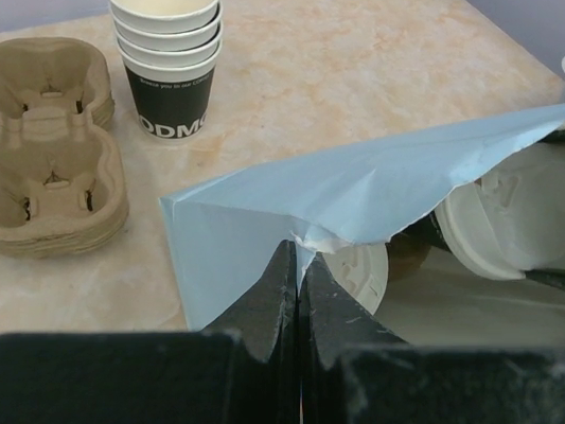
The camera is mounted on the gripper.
Operator: Determine whether point (48,34) is located at a distance greater than 0.9 m from the camera. Return JSON.
Robot: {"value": false}
Operator: What's the z-distance of point (179,96) from the camera? [meters] Return JSON.
Robot: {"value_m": 0.41}
Operator: What depth would a depth sensor at the camera report for point (536,234)? [meters] Return JSON.
Robot: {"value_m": 0.24}
Operator: Taking depth into account, what's the distance between point (235,127) and point (363,43)? [meters] Return JSON.
Robot: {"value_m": 0.25}
Operator: Depth estimate for point (347,12), please. [meters] Return JSON.
Robot: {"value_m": 0.66}
